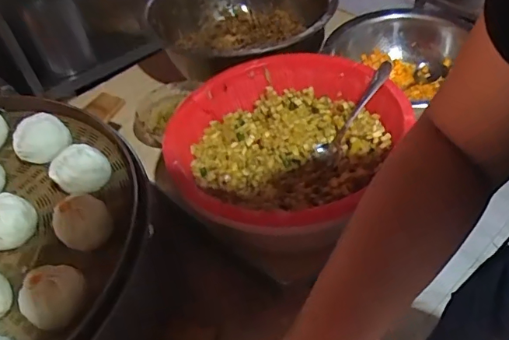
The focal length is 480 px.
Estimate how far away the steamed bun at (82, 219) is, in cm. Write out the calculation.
Edge pixels: (52, 222), (113, 222)
Actual size ≈ 6.8 cm
Size in pixels = 113 − 52 = 61 px
Depth = focal length × actual size ÷ size in pixels = 480 × 6.8 ÷ 61 = 53.5 cm
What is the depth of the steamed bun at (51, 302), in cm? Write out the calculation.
Edge pixels: (18, 297), (85, 297)
Actual size ≈ 6.7 cm
Size in pixels = 85 − 18 = 67 px
Depth = focal length × actual size ÷ size in pixels = 480 × 6.7 ÷ 67 = 48.0 cm
